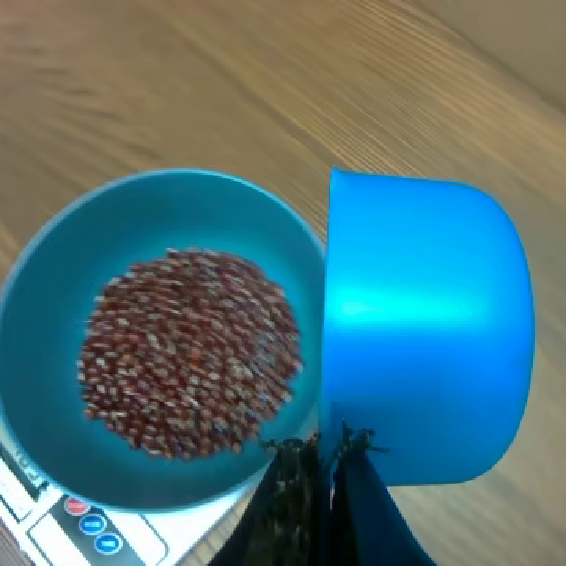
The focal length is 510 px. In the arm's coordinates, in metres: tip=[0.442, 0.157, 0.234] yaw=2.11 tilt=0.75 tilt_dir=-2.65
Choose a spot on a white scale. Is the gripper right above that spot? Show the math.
White scale: pixel (68, 533)
Where the gripper would land: (320, 455)
Error right in the image: about -0.144 m
Error up in the image: about -0.043 m
Image right, in the arm's axes = (cos(yaw), sin(yaw)) = (cos(2.11), sin(2.11)) = (-0.513, 0.858)
Image up, in the arm's axes = (-sin(yaw), cos(yaw)) = (-0.858, -0.513)
Move = error right * image right + error up * image up = -0.144 * (-0.513, 0.858) + (-0.043) * (-0.858, -0.513) = (0.111, -0.101) m
New position = tip + move = (0.442, 0.157) + (0.111, -0.101) = (0.553, 0.056) m
Distance to move = sqrt(0.111^2 + (-0.101)^2) = 0.150 m
Lined up (within 0.02 m)? 0.150 >= 0.02, so no
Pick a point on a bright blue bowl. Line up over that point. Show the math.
Bright blue bowl: pixel (156, 211)
Where the gripper would land: (320, 455)
Error right in the image: about -0.096 m
Error up in the image: about 0.131 m
Image right, in the arm's axes = (cos(yaw), sin(yaw)) = (cos(2.11), sin(2.11)) = (-0.513, 0.858)
Image up, in the arm's axes = (-sin(yaw), cos(yaw)) = (-0.858, -0.513)
Move = error right * image right + error up * image up = -0.096 * (-0.513, 0.858) + 0.131 * (-0.858, -0.513) = (-0.063, -0.150) m
New position = tip + move = (0.442, 0.157) + (-0.063, -0.150) = (0.379, 0.007) m
Distance to move = sqrt((-0.063)^2 + (-0.150)^2) = 0.163 m
Already lined up (within 0.02 m)? 0.163 >= 0.02, so no
